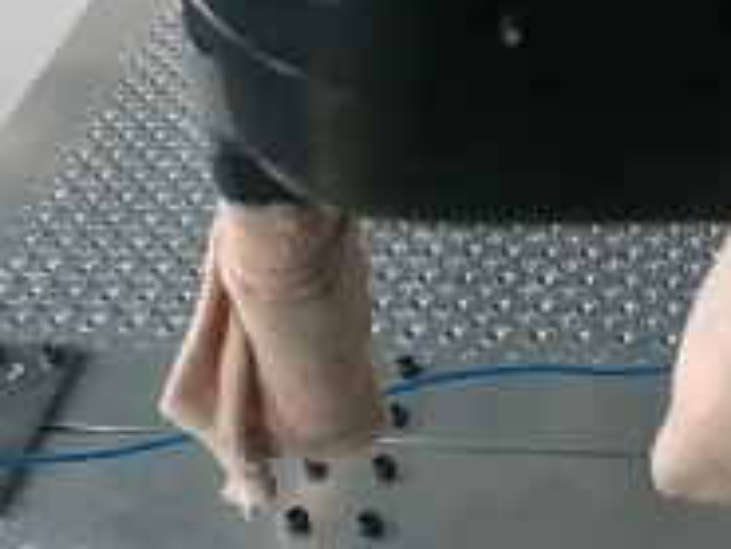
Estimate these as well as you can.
The z-distance from the camera to the surface at (468,428) is 0.51 m.
Relative to the camera, the surface at (341,503) sits at a depth of 0.49 m.
The range from the camera to the surface at (503,357) is 0.55 m.
In this image, the depth of the surface at (432,491) is roughly 0.49 m.
The depth of the surface at (92,144) exceeds that of the surface at (480,286) by 0.14 m.
The surface at (503,357) and the surface at (341,503) sit about 0.11 m from each other.
The camera is separated from the surface at (108,420) by 0.55 m.
